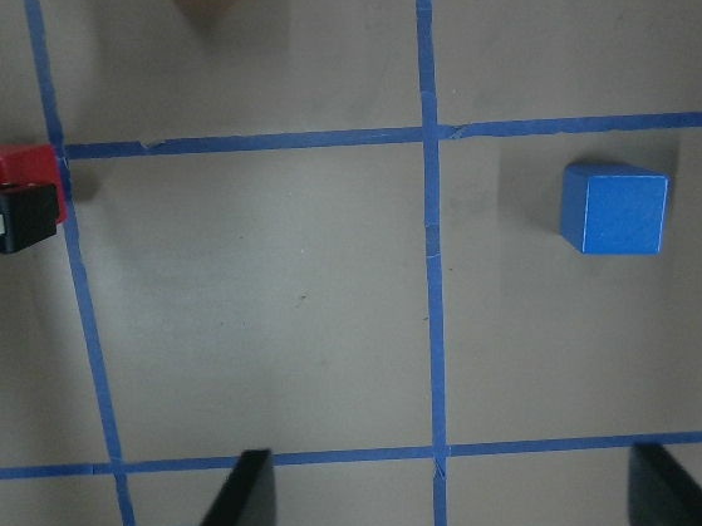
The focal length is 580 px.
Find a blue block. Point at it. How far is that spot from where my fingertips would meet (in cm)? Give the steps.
Where the fingertips would meet: pixel (447, 458), depth ~ 16.0 cm
Blue block: pixel (615, 203), depth ~ 34.8 cm
Ahead = object depth - fingertip depth = 34.8 - 16.0 = 18.8 cm
Right of the fingertips ~ 11.4 cm
Down from the fingertips ~ -8.4 cm
Total distance = sqrt(ahead**2 + right**2 + down**2) = sqrt(18.8**2 + 11.4**2 + (-8.4)**2) = 23.5 cm
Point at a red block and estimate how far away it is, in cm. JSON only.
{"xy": [23, 163], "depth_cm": 34.5}
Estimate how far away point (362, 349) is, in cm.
42.3
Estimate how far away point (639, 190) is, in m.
0.346
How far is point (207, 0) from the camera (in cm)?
36.1
